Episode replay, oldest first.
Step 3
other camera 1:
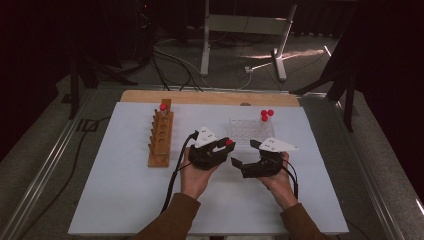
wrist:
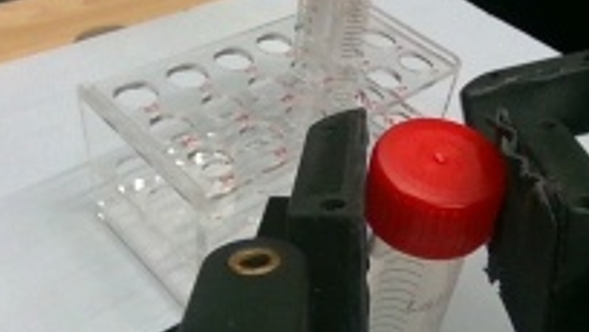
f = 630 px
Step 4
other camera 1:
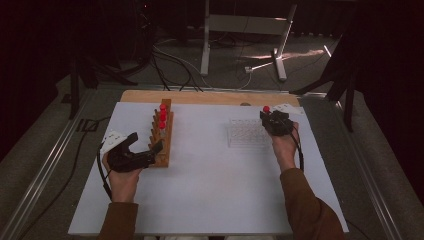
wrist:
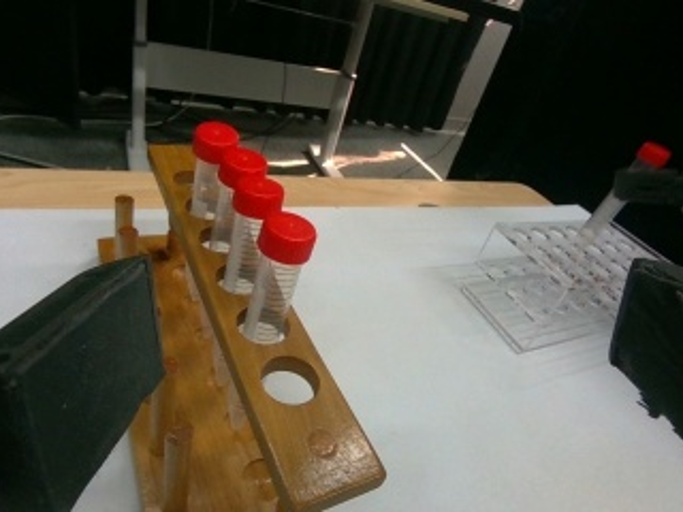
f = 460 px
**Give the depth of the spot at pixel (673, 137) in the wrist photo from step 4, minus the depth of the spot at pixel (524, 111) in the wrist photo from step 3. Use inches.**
34.5 inches

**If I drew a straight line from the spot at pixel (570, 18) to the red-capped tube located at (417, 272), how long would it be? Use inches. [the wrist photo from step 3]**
40.9 inches

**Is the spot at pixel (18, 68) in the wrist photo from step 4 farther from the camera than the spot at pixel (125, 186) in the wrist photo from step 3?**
yep

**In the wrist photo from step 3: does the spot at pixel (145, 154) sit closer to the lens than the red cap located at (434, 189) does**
nope

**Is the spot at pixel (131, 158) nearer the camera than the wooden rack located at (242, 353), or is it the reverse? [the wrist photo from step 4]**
the wooden rack located at (242, 353)

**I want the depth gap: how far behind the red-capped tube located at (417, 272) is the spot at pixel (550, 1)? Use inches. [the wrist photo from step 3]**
36.5 inches

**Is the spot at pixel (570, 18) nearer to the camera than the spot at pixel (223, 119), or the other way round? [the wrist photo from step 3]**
the spot at pixel (223, 119)

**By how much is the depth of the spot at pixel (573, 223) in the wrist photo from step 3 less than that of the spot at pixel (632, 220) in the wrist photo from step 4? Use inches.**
42.5 inches

